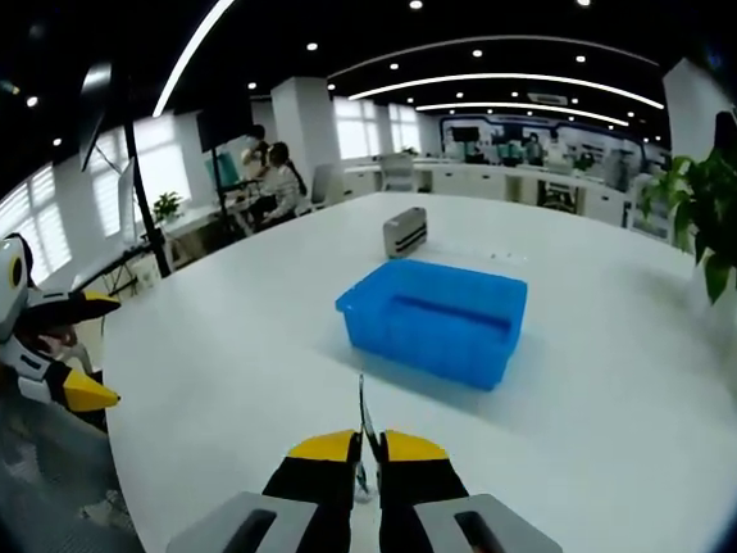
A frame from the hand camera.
Q1. which one closer to camera, the container at pixel (433, 316) or point (444, 113)?
A1. The container at pixel (433, 316).

Q2. How far away from the viewer does point (547, 128) sit in cm? Round it.
A2. 397 centimeters.

Q3. What's the distance from my viewpoint to point (421, 148) in cm? Round it.
A3. 571 centimeters.

Q4. Please report the distance between the lens and point (477, 185). In cm, please. Round it.
A4. 240 centimeters.

